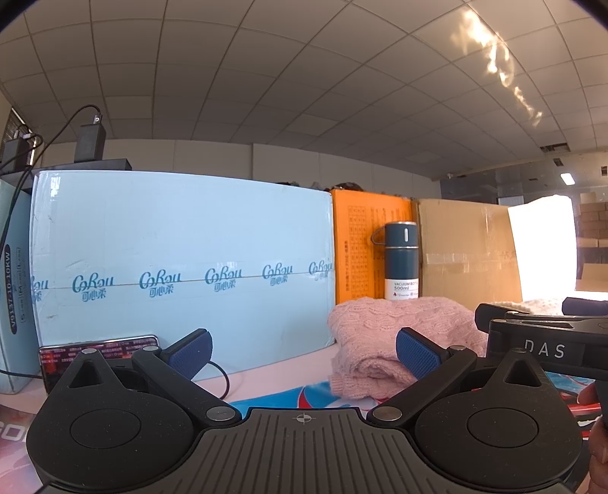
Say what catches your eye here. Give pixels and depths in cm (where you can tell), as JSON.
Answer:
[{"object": "blue box", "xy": [182, 251], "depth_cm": 32.8}, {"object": "phone", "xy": [100, 345]}]

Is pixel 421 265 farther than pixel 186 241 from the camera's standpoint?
Yes

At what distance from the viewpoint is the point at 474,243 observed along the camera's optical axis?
566 mm

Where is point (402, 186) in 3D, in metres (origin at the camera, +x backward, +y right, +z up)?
(-5.277, 1.939, 1.483)

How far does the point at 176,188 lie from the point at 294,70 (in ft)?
8.46

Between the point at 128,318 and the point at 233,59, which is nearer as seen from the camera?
the point at 128,318

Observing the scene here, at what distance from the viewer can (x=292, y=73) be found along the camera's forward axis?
2295 millimetres

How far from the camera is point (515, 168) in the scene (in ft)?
13.69

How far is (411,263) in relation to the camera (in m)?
0.49

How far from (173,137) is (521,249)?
13.576 ft

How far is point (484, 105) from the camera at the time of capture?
2.51 m

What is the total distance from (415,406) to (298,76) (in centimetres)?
292.5

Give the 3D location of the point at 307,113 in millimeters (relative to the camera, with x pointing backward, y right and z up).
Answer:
(-3144, 22, 1812)

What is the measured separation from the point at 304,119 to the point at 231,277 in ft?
11.40

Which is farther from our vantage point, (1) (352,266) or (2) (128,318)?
(1) (352,266)

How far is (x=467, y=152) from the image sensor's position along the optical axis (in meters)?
4.06

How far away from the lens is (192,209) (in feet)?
1.10

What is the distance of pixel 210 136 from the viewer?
3.58 m
